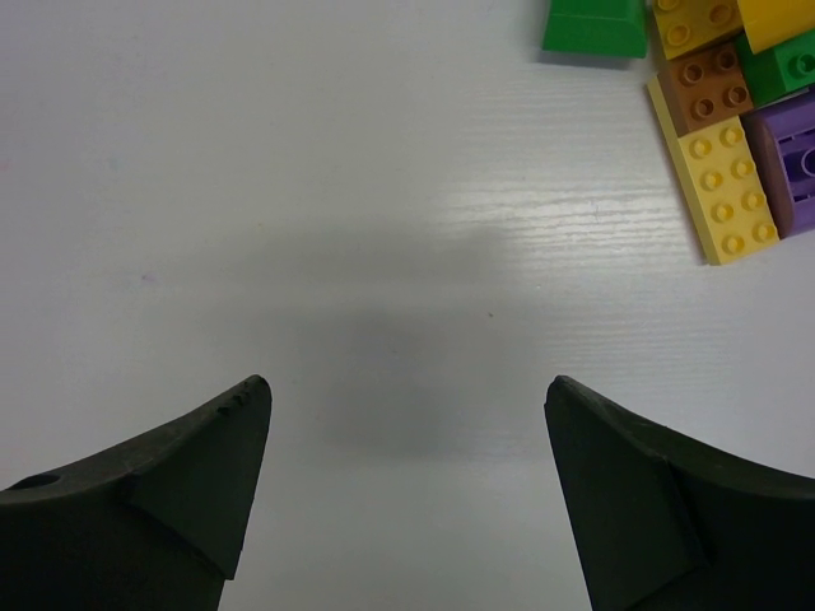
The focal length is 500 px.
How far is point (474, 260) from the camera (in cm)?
26.4
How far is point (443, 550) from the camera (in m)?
0.286
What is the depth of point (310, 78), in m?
0.263
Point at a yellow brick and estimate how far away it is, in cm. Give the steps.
Pixel: (726, 197)
Edges: (678, 174), (749, 151)
Size in the image = sqrt((749 - 678)^2 + (174 - 151)^2) = 75 px
Physical size: about 3.3 cm
Distance from the camera = focal length * physical size / size in the image = 500 * 3.3 / 75 = 22.0 cm
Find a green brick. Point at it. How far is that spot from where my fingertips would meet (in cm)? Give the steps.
Where the fingertips would meet: pixel (407, 387), depth: about 14.9 cm
Green brick: pixel (581, 26), depth: about 21.9 cm
Forward = object depth - fingertip depth = 21.9 - 14.9 = 7.0 cm
Right of the fingertips: about 7.6 cm
Down from the fingertips: about -14.8 cm
Straight-line distance = sqrt(forward^2 + right^2 + down^2) = sqrt(7.0^2 + 7.6^2 + (-14.8)^2) = 18.0 cm
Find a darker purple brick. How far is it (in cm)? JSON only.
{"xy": [779, 127], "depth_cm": 22.1}
